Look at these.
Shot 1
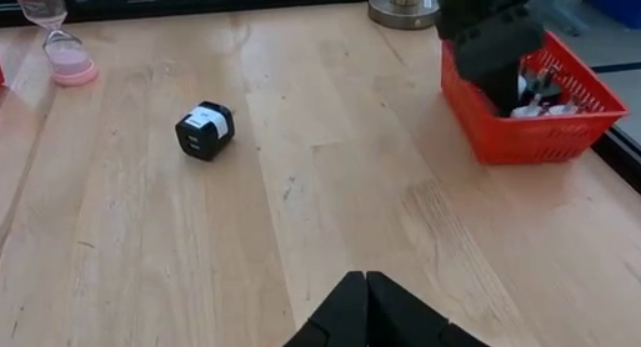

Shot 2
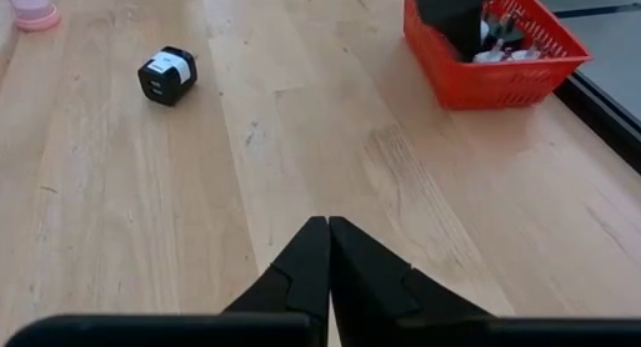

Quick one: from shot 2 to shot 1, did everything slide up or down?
Down.
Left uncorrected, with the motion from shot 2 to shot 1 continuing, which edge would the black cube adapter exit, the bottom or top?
Bottom.
